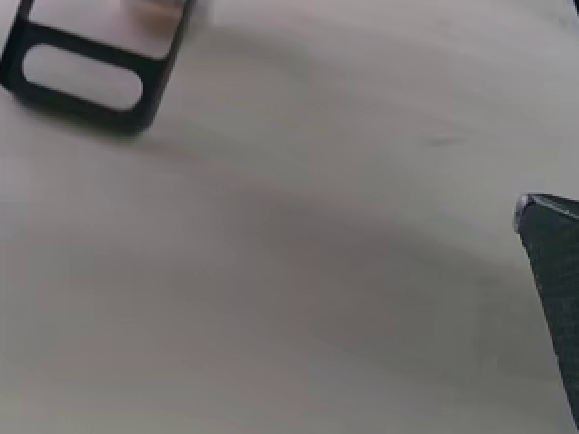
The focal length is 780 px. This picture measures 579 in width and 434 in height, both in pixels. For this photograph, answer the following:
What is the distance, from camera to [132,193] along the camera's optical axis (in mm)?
311

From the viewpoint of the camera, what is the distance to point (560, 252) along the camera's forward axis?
0.097 meters

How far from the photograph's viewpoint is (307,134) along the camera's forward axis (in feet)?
1.228

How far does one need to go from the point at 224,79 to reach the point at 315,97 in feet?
0.156

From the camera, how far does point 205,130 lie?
0.356 m

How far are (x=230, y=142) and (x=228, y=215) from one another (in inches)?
2.06

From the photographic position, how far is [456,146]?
39.9cm

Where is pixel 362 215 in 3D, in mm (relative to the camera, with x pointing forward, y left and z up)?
(335, -29, 1)

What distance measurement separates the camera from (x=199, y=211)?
1.024 ft

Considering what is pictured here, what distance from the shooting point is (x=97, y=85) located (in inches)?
14.17

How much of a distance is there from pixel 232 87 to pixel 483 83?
15.7cm

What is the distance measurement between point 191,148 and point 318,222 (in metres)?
0.067

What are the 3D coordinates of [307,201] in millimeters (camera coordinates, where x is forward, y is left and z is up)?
(334, -6, 7)

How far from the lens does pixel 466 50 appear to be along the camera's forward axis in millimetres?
494

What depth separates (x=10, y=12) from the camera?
405mm

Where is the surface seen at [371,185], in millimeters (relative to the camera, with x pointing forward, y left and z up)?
(355, -36, 14)
